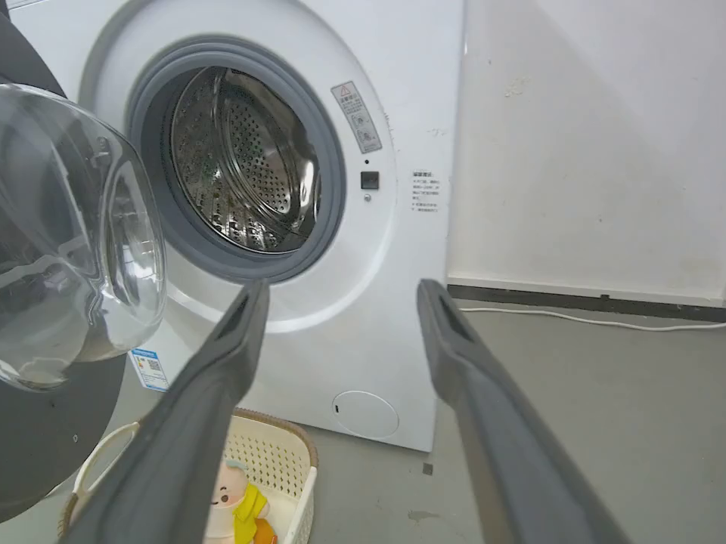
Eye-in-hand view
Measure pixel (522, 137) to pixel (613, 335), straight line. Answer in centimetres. 52 centimetres
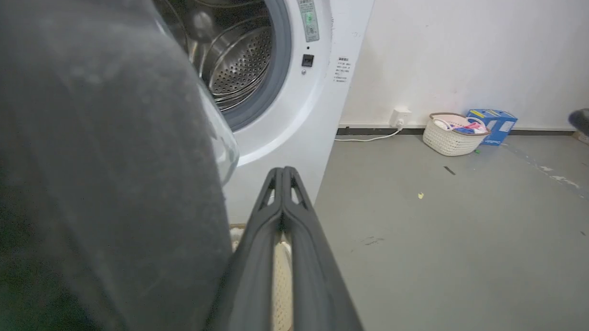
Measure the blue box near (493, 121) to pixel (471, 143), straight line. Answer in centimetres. 26 centimetres
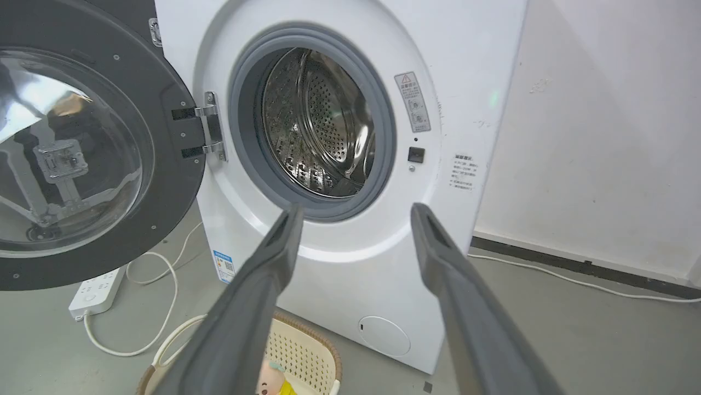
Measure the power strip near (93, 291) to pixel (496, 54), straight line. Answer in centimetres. 107 centimetres
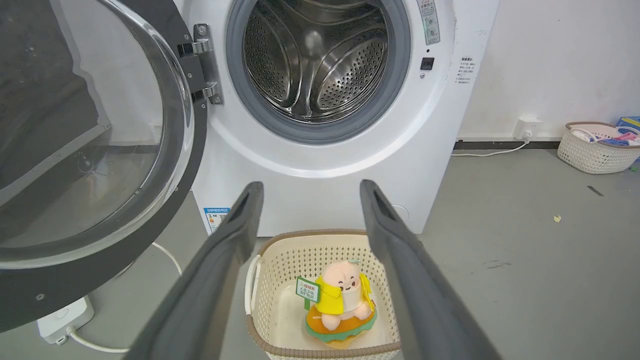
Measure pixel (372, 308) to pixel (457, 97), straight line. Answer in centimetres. 44 centimetres
